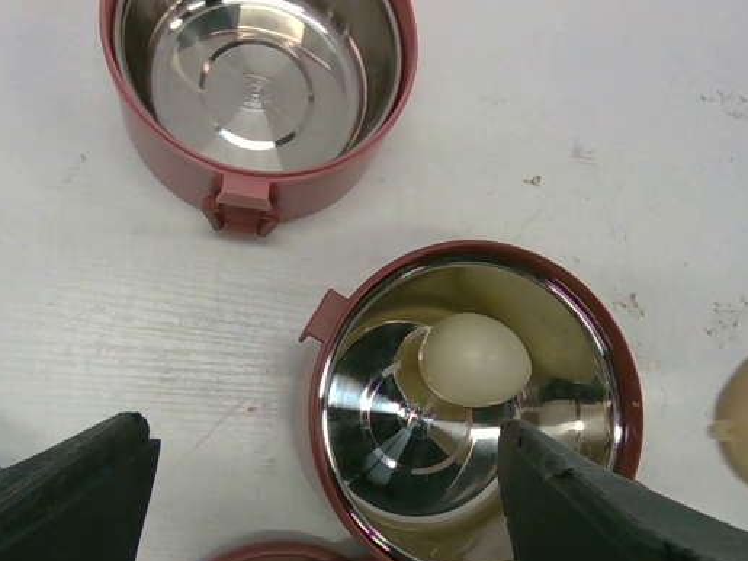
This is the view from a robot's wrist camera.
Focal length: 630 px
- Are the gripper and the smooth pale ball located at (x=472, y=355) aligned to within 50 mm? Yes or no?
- no
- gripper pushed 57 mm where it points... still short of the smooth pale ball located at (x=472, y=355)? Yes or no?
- yes
